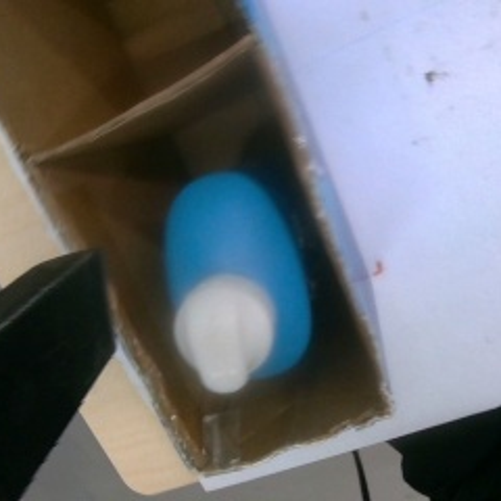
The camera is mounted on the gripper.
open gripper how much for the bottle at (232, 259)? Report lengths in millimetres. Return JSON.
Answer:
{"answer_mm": 52}
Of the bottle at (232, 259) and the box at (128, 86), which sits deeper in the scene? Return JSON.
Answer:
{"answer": "box"}
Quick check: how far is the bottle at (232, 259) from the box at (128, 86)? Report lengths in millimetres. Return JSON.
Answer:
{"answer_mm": 177}
